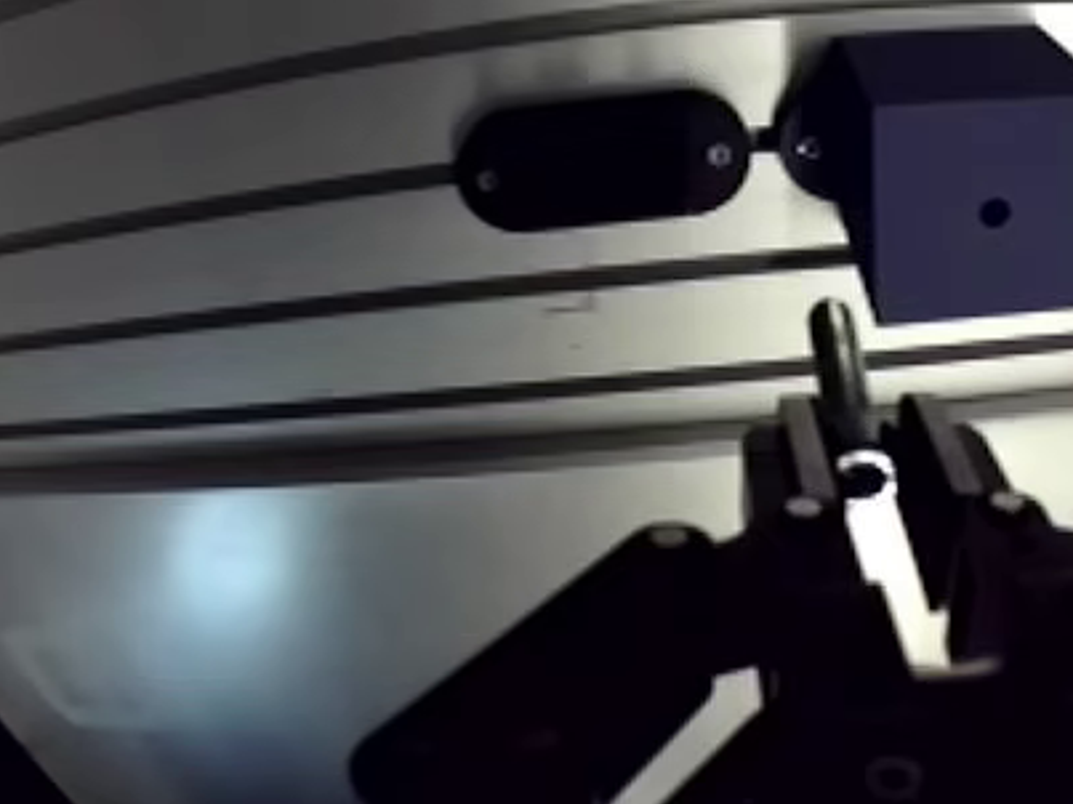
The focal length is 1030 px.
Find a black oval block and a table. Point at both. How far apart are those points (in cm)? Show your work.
Black oval block: at (595, 158), depth ≈ 34.5 cm
Table: at (224, 597), depth ≈ 47.6 cm
Difference in the image plane ≈ 28.2 cm
Depth difference = 47.6 - 34.5 = 13.1 cm
Total distance = √(difference in the image plane² + depth difference²) = √(28.2² + 13.1²) = 31.1 cm
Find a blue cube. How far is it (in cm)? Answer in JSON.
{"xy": [973, 174], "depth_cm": 29.0}
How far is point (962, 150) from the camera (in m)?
0.286
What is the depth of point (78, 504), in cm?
43.8
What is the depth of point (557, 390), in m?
0.422
